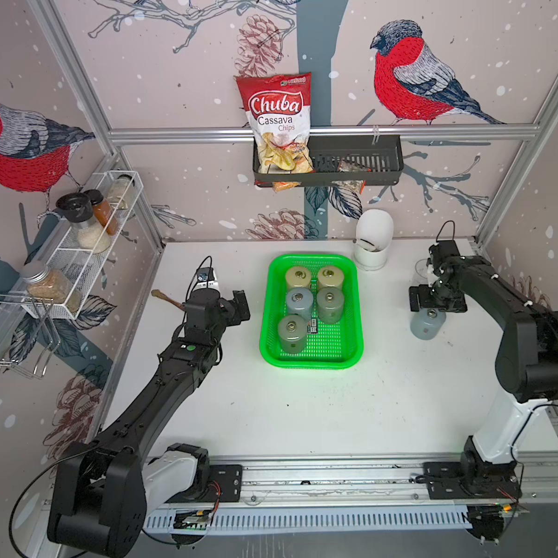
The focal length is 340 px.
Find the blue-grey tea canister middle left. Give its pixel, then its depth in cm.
(299, 301), 95.1 cm
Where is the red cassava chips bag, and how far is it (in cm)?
(282, 131), 85.4 cm
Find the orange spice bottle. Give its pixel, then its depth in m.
(103, 212), 0.765 m
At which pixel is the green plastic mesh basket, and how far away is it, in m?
(273, 308), 0.934 m
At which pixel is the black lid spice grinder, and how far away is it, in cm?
(89, 234), 74.7 cm
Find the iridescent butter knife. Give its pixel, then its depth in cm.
(154, 292), 108.2 cm
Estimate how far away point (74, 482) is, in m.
0.401
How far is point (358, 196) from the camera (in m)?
1.166
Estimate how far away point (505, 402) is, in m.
0.557
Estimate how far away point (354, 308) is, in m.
0.932
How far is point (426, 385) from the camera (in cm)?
89.9
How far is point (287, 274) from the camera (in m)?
1.018
